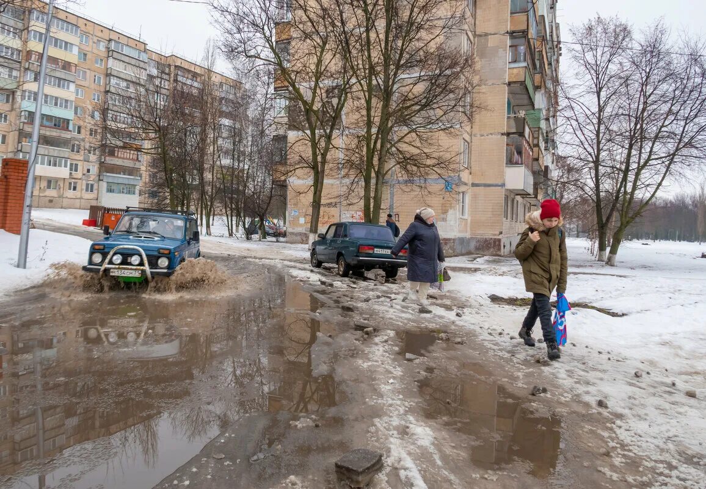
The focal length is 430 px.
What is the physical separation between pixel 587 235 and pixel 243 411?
41137mm

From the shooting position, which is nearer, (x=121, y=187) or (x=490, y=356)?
(x=490, y=356)

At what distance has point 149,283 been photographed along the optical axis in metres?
8.73

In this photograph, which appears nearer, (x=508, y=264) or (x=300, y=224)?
(x=508, y=264)

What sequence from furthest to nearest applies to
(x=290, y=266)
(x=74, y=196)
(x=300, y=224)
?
1. (x=74, y=196)
2. (x=300, y=224)
3. (x=290, y=266)

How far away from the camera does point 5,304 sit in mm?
7727

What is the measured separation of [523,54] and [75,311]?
93.9 ft

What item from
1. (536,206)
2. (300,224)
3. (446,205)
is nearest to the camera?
(446,205)

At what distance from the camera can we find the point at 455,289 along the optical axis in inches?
464

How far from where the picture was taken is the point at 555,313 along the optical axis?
599 centimetres

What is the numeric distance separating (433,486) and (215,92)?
3554 centimetres

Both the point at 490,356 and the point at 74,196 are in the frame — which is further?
the point at 74,196

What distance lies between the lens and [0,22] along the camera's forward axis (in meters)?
12.8

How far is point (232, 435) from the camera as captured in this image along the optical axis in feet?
10.6

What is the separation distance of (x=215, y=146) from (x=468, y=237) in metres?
21.7

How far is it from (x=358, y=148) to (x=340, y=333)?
55.2ft

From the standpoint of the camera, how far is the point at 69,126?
55.7m

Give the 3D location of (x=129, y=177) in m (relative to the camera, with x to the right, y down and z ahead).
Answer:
(-31.73, -9.46, 61.66)

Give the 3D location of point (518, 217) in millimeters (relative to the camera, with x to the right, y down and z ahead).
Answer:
(13627, -2267, 35781)

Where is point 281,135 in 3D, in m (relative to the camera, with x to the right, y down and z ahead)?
(-5.59, -8.47, 33.78)

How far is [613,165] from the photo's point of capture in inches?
920

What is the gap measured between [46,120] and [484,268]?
5785 cm

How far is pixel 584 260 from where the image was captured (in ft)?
88.7
